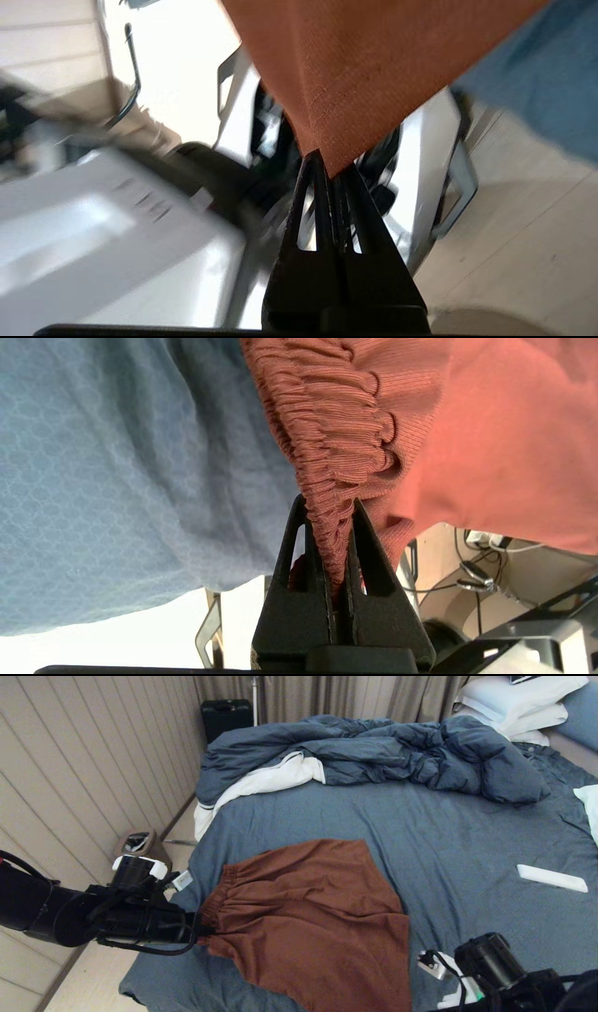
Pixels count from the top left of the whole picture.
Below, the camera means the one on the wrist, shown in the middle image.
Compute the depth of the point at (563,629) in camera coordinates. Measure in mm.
Roughly 379 mm.
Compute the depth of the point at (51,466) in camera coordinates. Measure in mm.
Roughly 139 mm.
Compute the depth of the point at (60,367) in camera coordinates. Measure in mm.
Roughly 126 mm.
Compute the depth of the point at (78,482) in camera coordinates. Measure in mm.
Roughly 146 mm.
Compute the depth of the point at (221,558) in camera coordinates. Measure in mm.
Roughly 186 mm.
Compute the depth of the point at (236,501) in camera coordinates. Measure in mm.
Roughly 184 mm.
